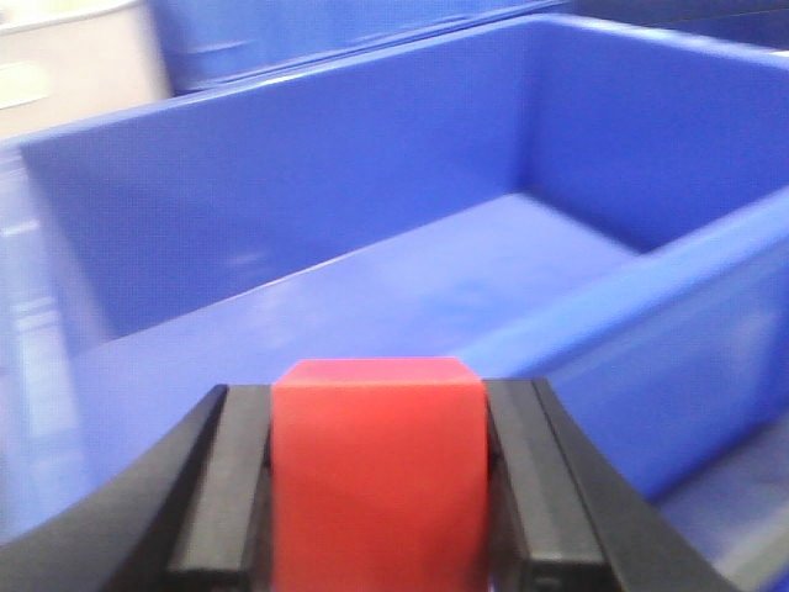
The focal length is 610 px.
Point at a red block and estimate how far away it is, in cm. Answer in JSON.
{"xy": [379, 440], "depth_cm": 9.2}
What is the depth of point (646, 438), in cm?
26.8
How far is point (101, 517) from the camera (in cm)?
7.1
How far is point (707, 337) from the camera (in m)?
0.25
